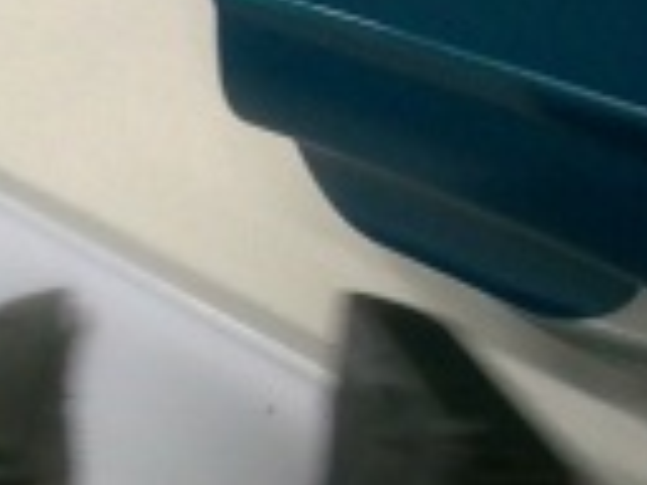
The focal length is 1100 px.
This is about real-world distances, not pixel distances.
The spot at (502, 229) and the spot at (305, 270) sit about six centimetres from each other.
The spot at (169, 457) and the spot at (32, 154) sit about six centimetres from each other.
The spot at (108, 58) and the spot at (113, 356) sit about six centimetres from each other.
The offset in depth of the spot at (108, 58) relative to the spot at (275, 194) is three centimetres.
